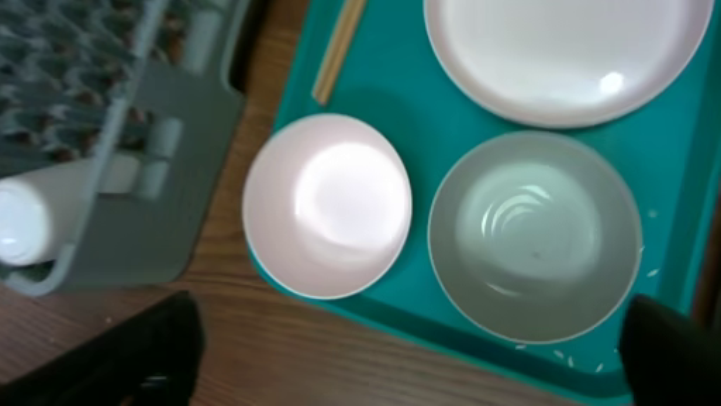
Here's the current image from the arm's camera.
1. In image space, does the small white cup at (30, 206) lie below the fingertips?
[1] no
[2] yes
1
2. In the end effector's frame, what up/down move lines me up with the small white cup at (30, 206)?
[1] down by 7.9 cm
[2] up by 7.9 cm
1
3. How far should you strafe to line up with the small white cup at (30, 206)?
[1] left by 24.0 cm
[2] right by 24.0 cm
1
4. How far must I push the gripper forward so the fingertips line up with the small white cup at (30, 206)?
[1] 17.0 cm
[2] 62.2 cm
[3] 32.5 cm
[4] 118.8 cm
1
